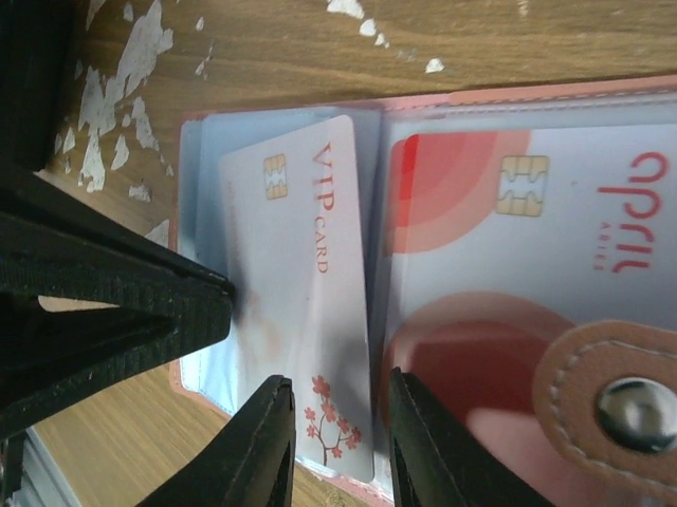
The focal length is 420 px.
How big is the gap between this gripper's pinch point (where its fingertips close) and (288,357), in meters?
0.02

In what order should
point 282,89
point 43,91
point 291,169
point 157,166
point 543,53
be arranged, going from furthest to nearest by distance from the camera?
point 43,91, point 157,166, point 282,89, point 291,169, point 543,53

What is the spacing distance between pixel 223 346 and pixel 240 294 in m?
0.02

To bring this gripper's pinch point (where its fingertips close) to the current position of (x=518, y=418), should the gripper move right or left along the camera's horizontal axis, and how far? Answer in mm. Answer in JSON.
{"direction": "right", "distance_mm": 33}

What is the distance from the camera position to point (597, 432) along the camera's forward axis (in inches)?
2.44

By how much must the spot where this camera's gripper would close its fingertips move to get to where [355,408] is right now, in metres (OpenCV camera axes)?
(0.003, 0.003, 0.001)

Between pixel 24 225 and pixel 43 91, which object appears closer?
pixel 24 225

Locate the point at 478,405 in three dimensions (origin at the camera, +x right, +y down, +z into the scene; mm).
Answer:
(27, 30, 81)

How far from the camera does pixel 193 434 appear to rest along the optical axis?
163 millimetres

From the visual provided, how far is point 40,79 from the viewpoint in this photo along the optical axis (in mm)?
219

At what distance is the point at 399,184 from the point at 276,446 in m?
0.06

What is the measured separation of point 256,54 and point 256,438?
0.12 meters

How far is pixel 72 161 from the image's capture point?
22.6 centimetres

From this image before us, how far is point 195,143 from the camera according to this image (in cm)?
13.2

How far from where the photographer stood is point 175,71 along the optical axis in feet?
0.53

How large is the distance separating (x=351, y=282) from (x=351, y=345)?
0.01m

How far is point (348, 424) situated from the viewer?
9.8cm

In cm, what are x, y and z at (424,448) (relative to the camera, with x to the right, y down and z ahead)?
(1.4, 3.2, 6.7)

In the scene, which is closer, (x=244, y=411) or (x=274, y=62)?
(x=244, y=411)

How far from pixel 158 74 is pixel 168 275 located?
4.04 inches

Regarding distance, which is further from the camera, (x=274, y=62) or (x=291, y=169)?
(x=274, y=62)

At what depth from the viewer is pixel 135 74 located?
18.0cm

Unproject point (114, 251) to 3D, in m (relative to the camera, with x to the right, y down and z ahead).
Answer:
(-0.058, -0.001, 0.106)

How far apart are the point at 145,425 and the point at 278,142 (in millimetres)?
152

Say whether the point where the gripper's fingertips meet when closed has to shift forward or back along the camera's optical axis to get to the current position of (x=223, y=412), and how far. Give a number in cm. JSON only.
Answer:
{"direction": "forward", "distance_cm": 5.3}

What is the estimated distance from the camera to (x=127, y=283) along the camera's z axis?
0.10 metres

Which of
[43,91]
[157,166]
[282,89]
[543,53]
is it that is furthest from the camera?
[43,91]
